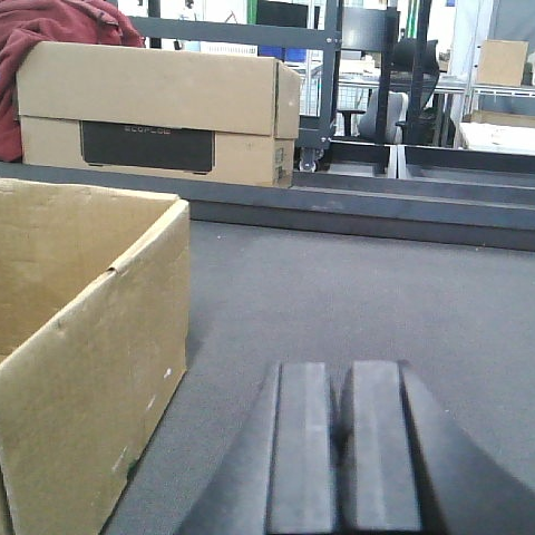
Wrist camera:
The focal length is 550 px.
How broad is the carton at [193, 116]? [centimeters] 21.4
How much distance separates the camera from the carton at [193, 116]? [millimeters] 970
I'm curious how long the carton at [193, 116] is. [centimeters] 49.9
